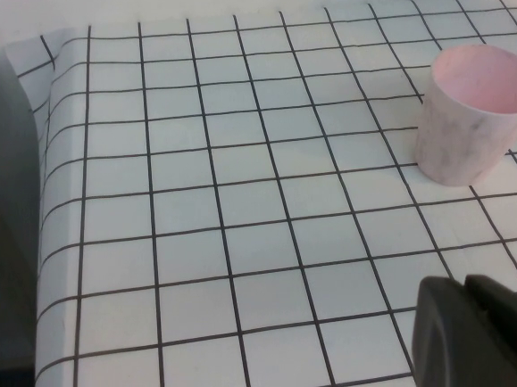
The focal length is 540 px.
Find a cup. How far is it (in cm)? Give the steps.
Location: (460, 133)
Opposite edges: (462, 185), (493, 46)
Size in pixels = √((493 - 462)² + (185 - 46)²) = 142 px
Physical size ≈ 10.7 cm
Distance = focal length × physical size / size in pixels = 540 × 10.7 / 142 = 40.7 cm
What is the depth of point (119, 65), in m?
0.53
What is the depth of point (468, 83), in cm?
42.1
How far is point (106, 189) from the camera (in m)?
0.42
